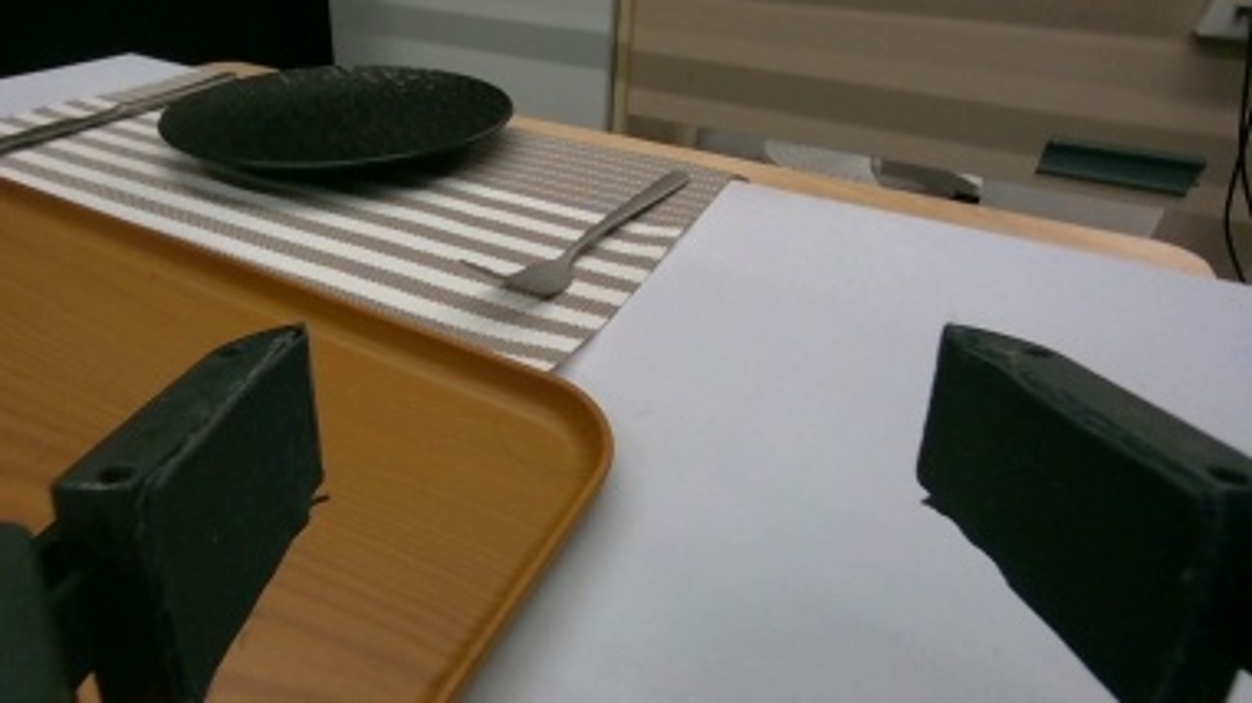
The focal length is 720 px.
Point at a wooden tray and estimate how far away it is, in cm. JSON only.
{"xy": [41, 310], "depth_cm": 26.8}
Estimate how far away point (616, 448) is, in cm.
21.9
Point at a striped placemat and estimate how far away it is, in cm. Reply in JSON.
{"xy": [372, 234], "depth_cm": 33.9}
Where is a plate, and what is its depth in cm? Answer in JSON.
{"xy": [307, 119], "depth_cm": 45.9}
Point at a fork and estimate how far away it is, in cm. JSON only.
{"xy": [543, 280], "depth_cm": 30.2}
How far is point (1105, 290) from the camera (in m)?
0.31
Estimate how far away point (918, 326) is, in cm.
28.4
